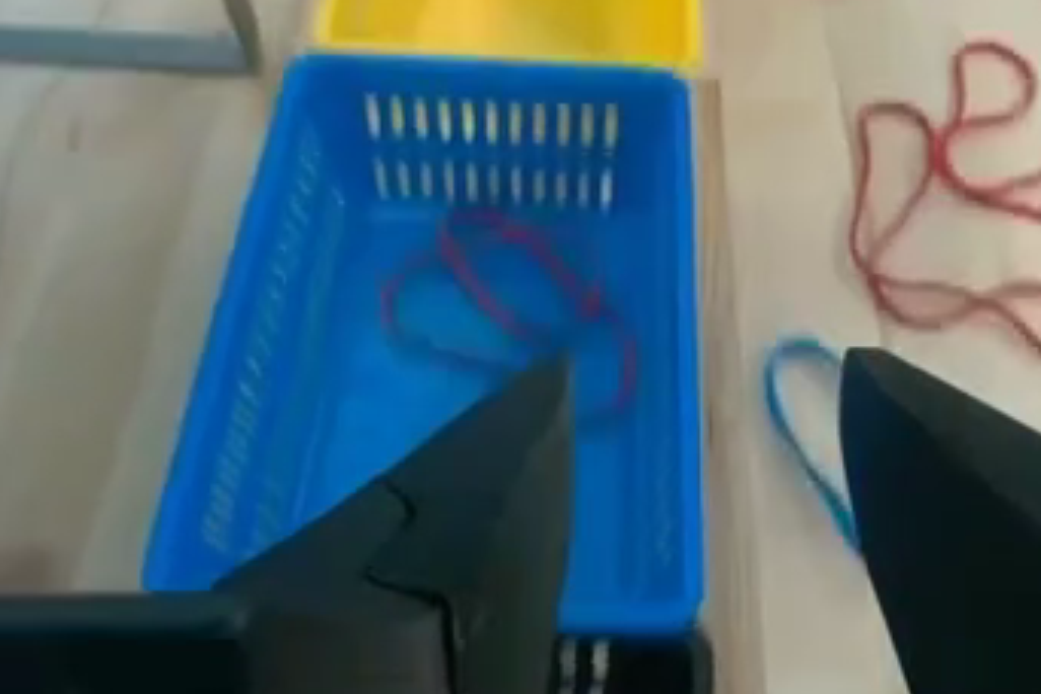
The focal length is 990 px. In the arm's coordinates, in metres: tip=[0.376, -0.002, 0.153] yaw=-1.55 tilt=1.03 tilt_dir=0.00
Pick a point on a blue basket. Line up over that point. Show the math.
Blue basket: pixel (412, 135)
Going straight down, the gripper lands at: (661, 680)
Gap right in the picture ≈ -0.072 m
Gap up in the picture ≈ 0.155 m
Picture right, in the arm's axes = (cos(yaw), sin(yaw)) = (cos(-1.55), sin(-1.55)) = (0.021, -1.000)
Picture up, in the arm's axes = (-sin(yaw), cos(yaw)) = (1.000, 0.021)
Move = gap right · picture right + gap up · picture up = -0.072 · (0.021, -1.000) + 0.155 · (1.000, 0.021) = (0.153, 0.075) m
Target = tip + move = (0.376, -0.002) + (0.153, 0.075) = (0.529, 0.073) m
Distance to move = √(0.153² + 0.075²) = 0.170 m
Already lined up (within 0.02 m)? 0.170 ≥ 0.02, so no
